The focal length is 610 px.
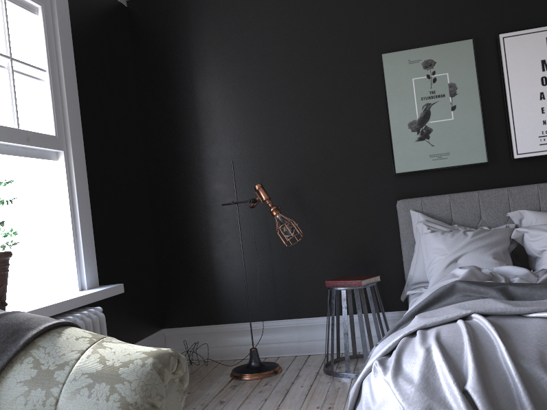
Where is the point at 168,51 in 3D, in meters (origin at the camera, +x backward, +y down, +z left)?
(-5.80, -1.47, 1.00)

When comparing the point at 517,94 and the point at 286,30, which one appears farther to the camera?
the point at 286,30

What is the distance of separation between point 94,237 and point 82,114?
98 centimetres

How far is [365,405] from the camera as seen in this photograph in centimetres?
292

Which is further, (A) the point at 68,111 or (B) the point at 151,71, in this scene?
(B) the point at 151,71

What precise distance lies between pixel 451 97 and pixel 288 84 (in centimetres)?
144

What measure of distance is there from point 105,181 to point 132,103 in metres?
1.05

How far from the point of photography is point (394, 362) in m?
2.84

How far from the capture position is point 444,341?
111 inches

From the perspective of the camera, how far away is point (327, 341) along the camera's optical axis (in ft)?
16.4

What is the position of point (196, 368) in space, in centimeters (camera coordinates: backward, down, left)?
(-547, 147, 70)

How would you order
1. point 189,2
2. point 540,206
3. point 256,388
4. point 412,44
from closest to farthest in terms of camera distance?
point 256,388, point 540,206, point 412,44, point 189,2

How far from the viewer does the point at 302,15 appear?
5.54 meters

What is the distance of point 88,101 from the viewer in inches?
193

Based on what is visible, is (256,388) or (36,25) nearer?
(36,25)

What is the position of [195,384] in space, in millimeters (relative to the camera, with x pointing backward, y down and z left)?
(-4919, 1454, 633)

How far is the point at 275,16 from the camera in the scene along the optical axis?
5592 mm

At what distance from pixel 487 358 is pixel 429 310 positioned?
0.61 metres

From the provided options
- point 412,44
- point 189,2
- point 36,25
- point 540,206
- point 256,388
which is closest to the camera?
point 36,25

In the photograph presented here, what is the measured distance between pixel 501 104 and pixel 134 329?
145 inches

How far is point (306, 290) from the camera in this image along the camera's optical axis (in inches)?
218

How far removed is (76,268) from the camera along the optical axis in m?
4.22

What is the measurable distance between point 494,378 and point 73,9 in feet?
13.4
